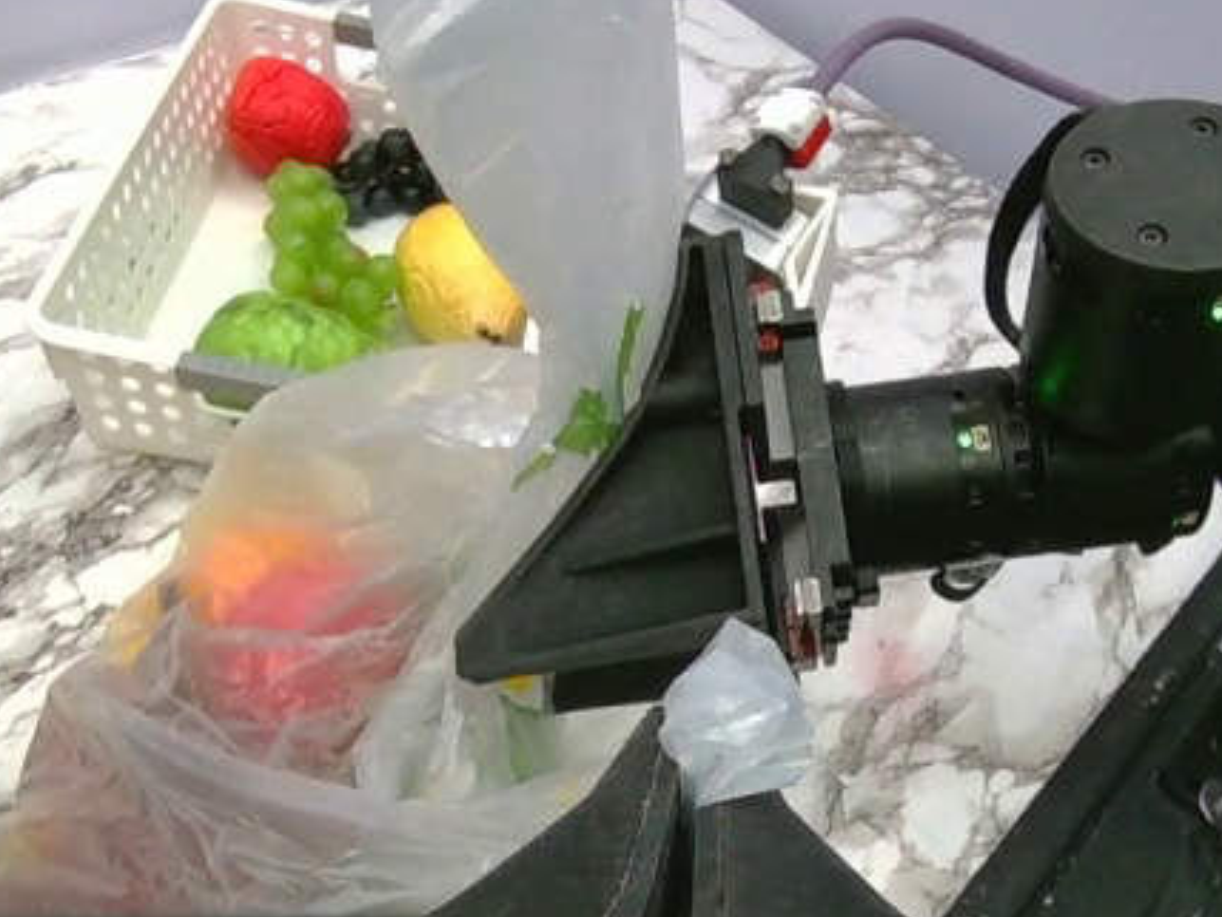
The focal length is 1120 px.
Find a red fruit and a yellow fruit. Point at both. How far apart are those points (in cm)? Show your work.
Red fruit: pixel (286, 115), depth ≈ 61.5 cm
Yellow fruit: pixel (457, 291), depth ≈ 56.5 cm
Gap across the image ≈ 15.7 cm
Depth gap = 61.5 - 56.5 = 5.0 cm
Total distance = √(gap across the image² + depth gap²) = √(15.7² + 5.0²) = 16.5 cm
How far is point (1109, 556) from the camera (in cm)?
65.5
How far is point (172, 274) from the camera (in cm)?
59.1
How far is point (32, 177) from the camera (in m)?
0.62
